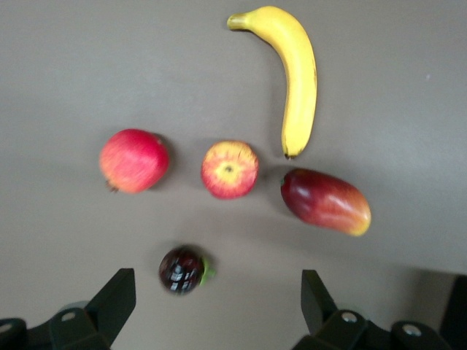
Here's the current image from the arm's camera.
1. Which one is closer to the fingertips here, the apple at [229, 168] or the banana at [270, 22]? Tell me briefly.
It's the apple.
2. In this image, how far are the gripper's fingertips from the red round fruit at [133, 160]? Tell me briefly.
8.2 inches from the fingertips.
